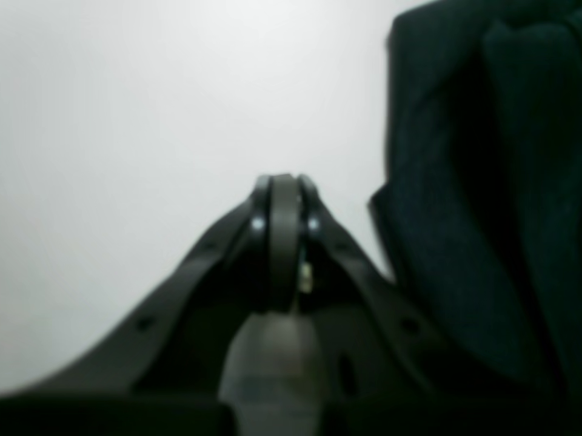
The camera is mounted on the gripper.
> Camera distance of pixel <171, 131>, in centimeters?
11.8
> Depth check: which is nearer the camera, pixel <388, 243> or pixel <130, 354>?
pixel <130, 354>
> Is it more than 6 cm from the camera to pixel <321, 49>?
Yes
> Which one is deeper in the image, pixel <162, 65> or pixel <445, 241>?
pixel <445, 241>
> What is the true 3D distance from pixel <321, 49> to pixel <445, 241>, in centimeters?
8.7
> At what distance from the camera does pixel <248, 33> appear, in centimeters?
11.0
